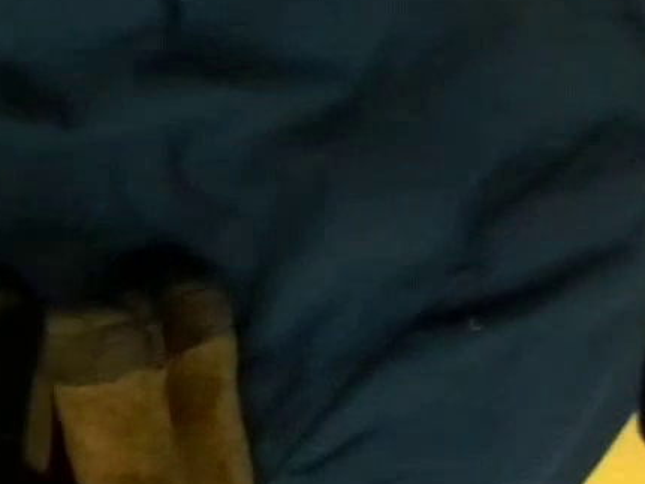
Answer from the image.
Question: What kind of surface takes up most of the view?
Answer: Wrinkled dark blue fabric

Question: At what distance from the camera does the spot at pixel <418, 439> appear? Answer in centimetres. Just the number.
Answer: 29.3

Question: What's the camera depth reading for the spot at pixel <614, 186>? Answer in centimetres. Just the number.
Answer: 27.1

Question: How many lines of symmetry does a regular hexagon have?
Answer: A regular hexagon has six lines of symmetry.

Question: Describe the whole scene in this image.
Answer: Dark blue, wrinkled fabric fills most of the view. At the lower left are tan and greyish finger-like shapes that may be part of a gripper or glove, next to a very dark area. A patch of bright yellow shows in the lower right corner.

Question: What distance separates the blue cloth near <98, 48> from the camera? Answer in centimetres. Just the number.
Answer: 25.6

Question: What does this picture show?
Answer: It is a dim, blurry close-up of creased dark blue fabric with tan finger-like shapes at the lower left and some yellow in a corner.

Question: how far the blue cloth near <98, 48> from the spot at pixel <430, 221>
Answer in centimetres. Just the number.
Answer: 9.1

